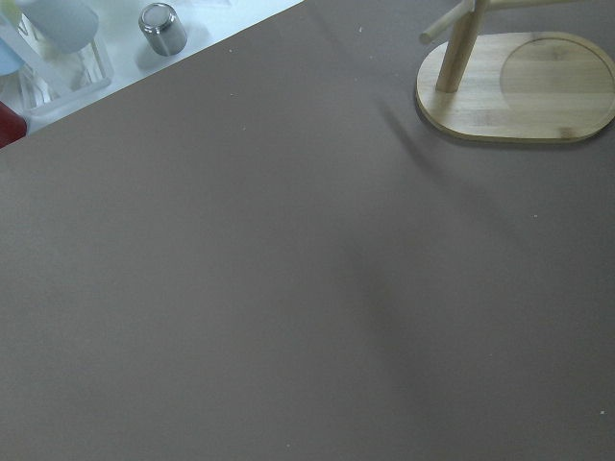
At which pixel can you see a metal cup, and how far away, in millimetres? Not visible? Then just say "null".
(160, 27), 638 mm
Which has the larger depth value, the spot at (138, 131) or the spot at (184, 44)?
Farther: the spot at (184, 44)
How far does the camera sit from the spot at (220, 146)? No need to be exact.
About 512 mm from the camera.
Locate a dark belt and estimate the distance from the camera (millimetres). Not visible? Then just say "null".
null
